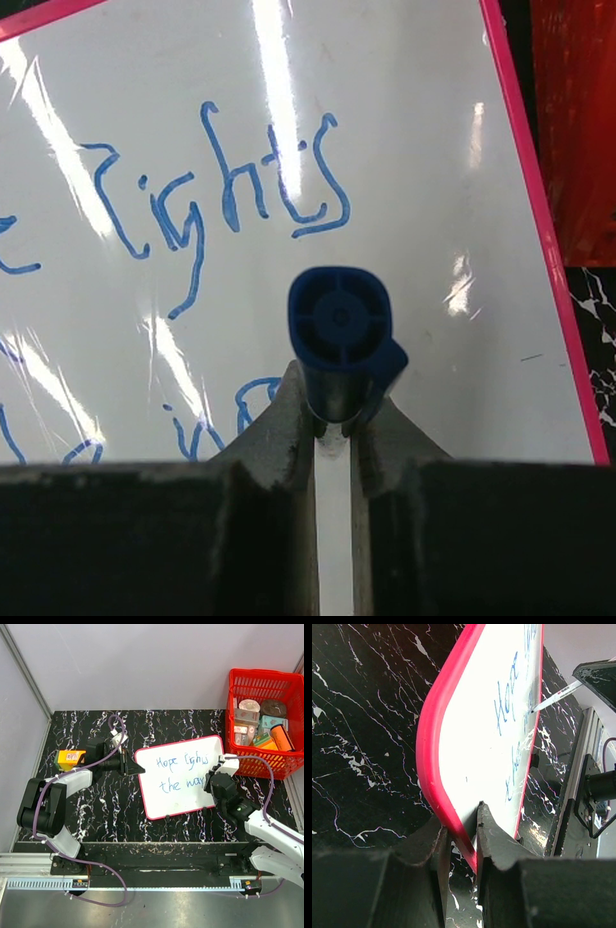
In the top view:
1. Which is nearest the camera out of the spot at x=474, y=145 and the blue-capped marker located at x=338, y=328?
blue-capped marker located at x=338, y=328
2. Does the gap between the lens and the spot at x=553, y=205 exceed 400 millimetres? Reply YES or NO.
NO
3. How far does the spot at x=193, y=273 lie from the point of view of this shot (mm)? No need to be exact. Just the number.
198
